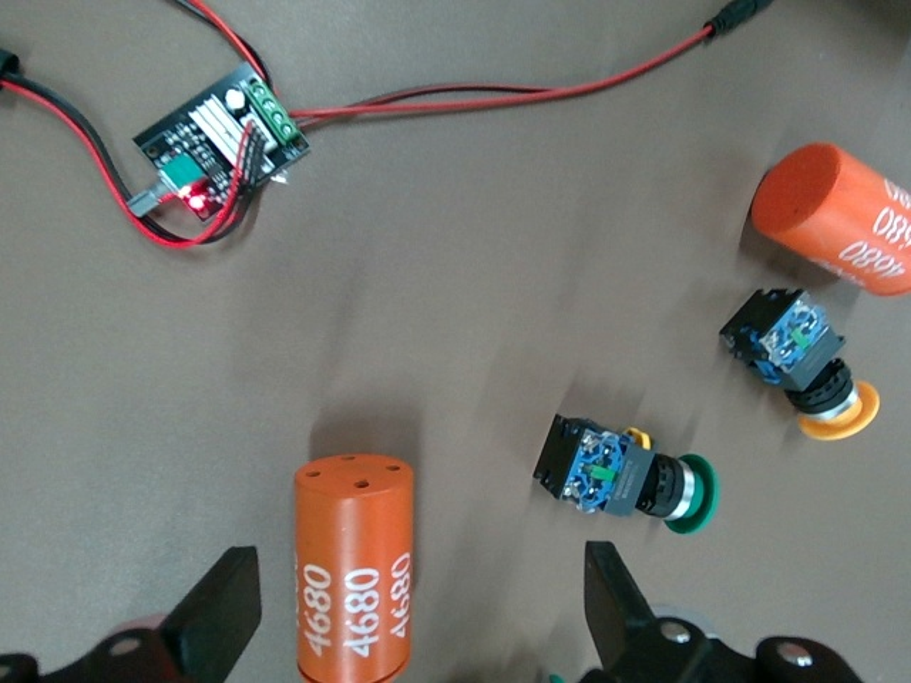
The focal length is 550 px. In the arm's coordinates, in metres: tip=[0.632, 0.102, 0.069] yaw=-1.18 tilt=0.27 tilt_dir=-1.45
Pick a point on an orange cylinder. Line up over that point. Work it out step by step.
Orange cylinder: at (352, 498)
Where the gripper would land: (402, 498)
Offset right in the picture ≈ -0.019 m
Offset up in the picture ≈ 0.004 m
Picture right, in the arm's axes = (cos(yaw), sin(yaw)) = (cos(-1.18), sin(-1.18)) = (0.381, -0.925)
Picture up, in the arm's axes = (-sin(yaw), cos(yaw)) = (0.925, 0.381)
Move = offset right × picture right + offset up × picture up = -0.019 × (0.381, -0.925) + 0.004 × (0.925, 0.381) = (-0.004, 0.019) m
Target = tip + move = (0.632, 0.102) + (-0.004, 0.019) = (0.628, 0.121) m
Length of the move = √((-0.004)² + 0.019²) = 0.019 m
Lined up already (within 0.02 m)? 0.019 < 0.02, so yes
